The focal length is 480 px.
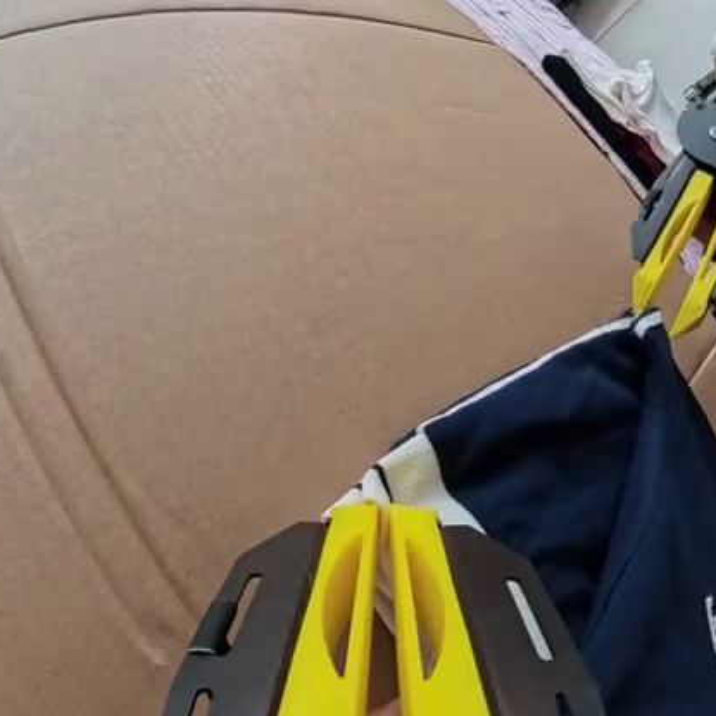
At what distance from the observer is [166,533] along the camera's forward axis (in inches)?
7.67

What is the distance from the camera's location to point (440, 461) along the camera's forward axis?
234 millimetres

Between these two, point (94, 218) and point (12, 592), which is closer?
point (12, 592)

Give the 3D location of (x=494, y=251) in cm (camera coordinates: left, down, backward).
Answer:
(-11.4, -9.5, -41.3)

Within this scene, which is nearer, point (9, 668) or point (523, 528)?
point (9, 668)

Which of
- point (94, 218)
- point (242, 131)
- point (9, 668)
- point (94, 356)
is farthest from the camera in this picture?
point (242, 131)

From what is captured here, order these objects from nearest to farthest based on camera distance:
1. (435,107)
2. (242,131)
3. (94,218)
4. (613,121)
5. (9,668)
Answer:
(9,668) < (94,218) < (242,131) < (435,107) < (613,121)

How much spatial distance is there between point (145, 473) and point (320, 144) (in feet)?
0.95

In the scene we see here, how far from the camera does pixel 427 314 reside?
333 millimetres

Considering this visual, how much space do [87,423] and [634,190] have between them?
2.650 feet

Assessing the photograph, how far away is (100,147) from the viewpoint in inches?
11.42

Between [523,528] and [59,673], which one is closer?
[59,673]

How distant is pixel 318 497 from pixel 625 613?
18.2 centimetres

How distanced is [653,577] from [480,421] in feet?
0.47

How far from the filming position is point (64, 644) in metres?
0.15

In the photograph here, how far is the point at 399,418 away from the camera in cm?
28.0

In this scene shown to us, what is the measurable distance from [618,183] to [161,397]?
2.395 feet

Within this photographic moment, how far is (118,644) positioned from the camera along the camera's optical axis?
16.2 centimetres

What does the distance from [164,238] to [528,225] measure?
341mm

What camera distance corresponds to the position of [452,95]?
55.1cm

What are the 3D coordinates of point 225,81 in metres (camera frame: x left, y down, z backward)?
(0.108, -0.236, -0.379)

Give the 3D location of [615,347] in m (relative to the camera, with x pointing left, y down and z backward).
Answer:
(-0.199, -0.018, -0.355)

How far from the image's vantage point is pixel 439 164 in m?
0.44
